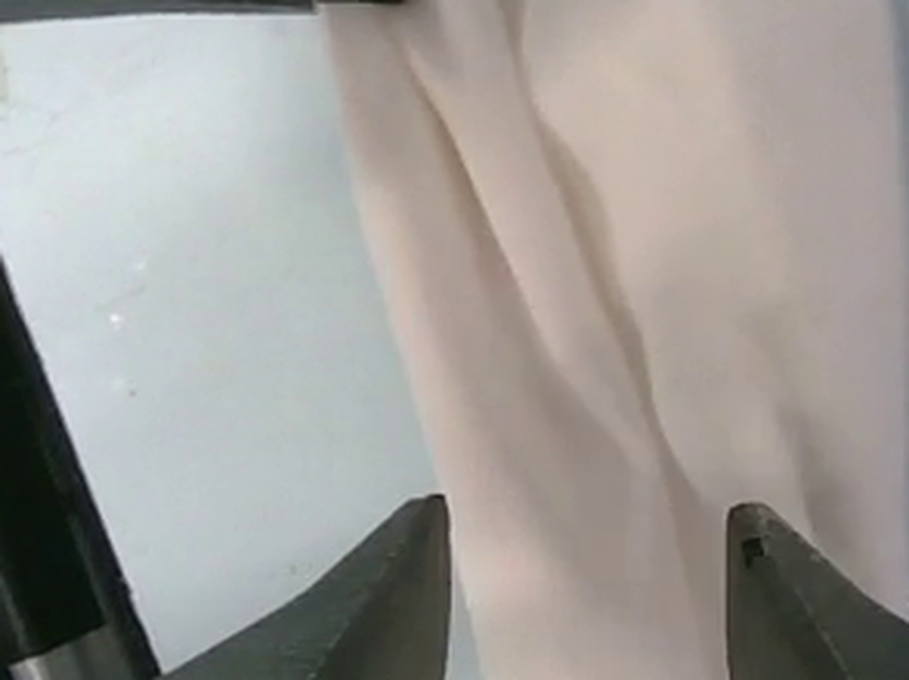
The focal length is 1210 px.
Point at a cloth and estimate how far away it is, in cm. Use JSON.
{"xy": [626, 134], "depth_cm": 17.0}
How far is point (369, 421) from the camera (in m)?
0.21
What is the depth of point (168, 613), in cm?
24.1
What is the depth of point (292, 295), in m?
0.21
